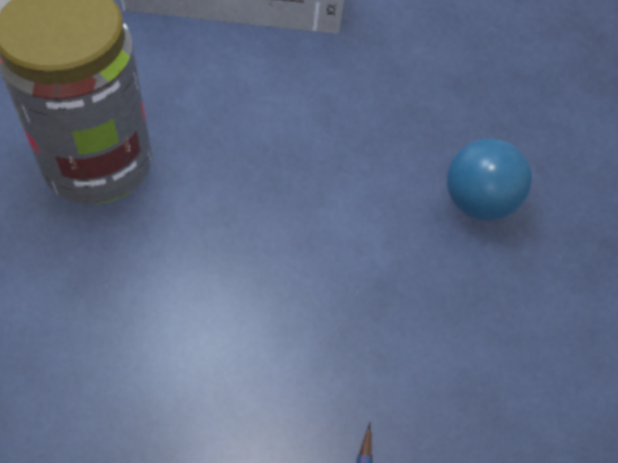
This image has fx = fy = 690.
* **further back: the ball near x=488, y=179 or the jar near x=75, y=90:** the ball
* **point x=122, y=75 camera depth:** 40.6 centimeters
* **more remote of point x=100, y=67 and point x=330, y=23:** point x=330, y=23
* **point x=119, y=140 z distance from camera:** 44.0 centimeters
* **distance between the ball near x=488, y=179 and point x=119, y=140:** 24.2 centimeters
